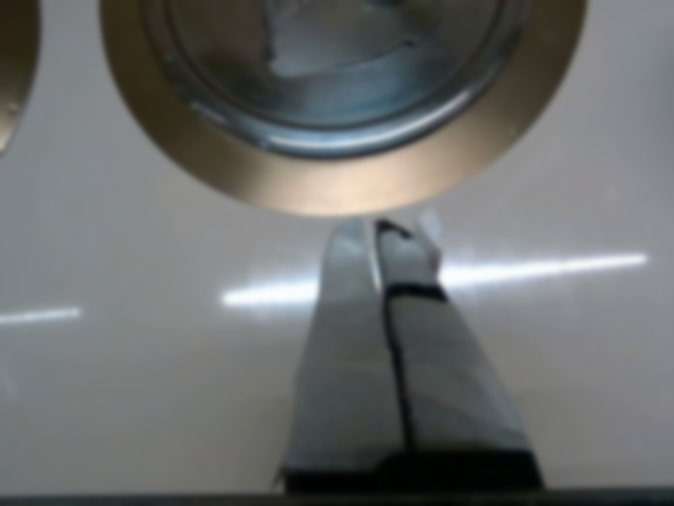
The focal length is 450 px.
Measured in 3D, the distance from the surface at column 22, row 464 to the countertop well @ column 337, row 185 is nine inches.
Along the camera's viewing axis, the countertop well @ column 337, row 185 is ten inches out.
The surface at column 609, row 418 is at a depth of nine inches.
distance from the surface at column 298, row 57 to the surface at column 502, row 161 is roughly five inches
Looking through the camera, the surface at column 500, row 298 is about ten inches away.
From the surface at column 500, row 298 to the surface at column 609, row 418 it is three inches.
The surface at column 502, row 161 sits ten inches from the camera.
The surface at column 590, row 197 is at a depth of ten inches.
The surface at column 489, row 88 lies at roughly ten inches from the camera.
